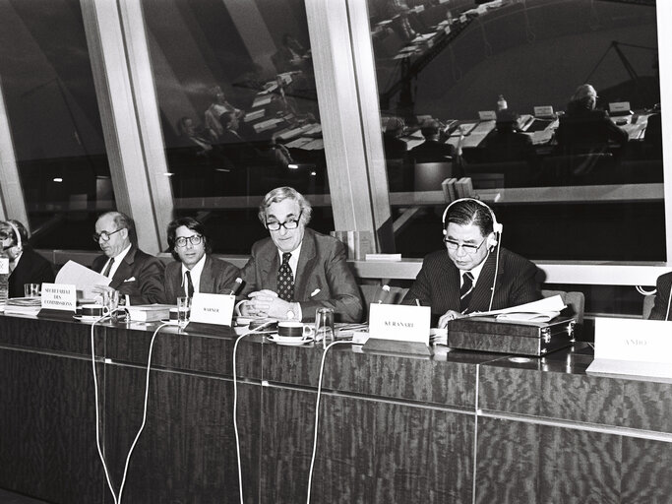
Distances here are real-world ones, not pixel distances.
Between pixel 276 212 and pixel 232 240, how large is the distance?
187cm

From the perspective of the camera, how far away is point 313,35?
4.14 m

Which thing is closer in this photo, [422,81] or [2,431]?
[2,431]

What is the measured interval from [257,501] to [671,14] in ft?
8.39

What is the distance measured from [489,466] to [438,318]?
1.00 m

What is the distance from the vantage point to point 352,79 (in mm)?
4178

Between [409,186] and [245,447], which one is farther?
[409,186]

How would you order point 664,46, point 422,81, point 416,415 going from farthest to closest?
point 422,81 > point 664,46 > point 416,415

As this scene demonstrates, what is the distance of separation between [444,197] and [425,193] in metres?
0.12

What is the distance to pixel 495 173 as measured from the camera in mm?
3878

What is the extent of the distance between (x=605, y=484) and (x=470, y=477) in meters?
0.32

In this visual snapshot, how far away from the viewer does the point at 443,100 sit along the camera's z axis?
13.1ft

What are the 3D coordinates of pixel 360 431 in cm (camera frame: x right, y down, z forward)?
(7, 48, 203)

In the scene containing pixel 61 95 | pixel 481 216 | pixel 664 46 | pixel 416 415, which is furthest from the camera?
pixel 61 95

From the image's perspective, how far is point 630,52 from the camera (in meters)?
3.38

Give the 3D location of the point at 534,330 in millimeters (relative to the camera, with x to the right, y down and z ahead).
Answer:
(524, 206, 2006)

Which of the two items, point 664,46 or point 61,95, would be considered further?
point 61,95

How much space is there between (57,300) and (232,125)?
216 cm

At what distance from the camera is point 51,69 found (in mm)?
5585

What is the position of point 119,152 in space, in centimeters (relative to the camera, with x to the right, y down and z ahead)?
(-148, -68, 513)

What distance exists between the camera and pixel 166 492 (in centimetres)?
242

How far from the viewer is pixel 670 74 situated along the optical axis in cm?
323

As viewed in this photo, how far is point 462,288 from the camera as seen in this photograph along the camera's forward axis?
282 centimetres
